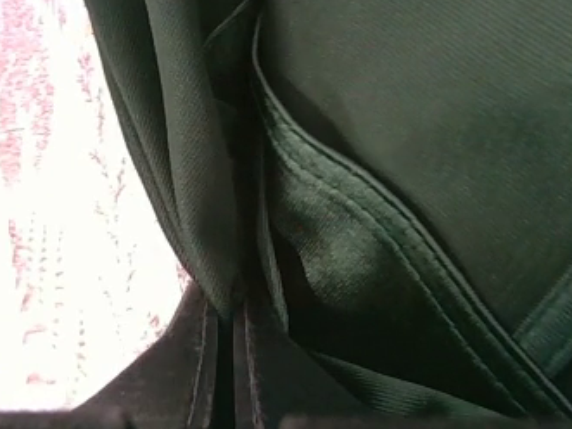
[request] The surface at 522,365 vs the surface at 178,82: is the first one farther from the camera?
[reply] No.
[request] Estimate depth: the surface at 182,422.
[reply] 2.9 in.
[request] Depth to the surface at 64,63, please.
[reply] 10.0 in.
[request] Determine the distance from the surface at 522,365 to the surface at 299,47.
[reply] 2.9 in.
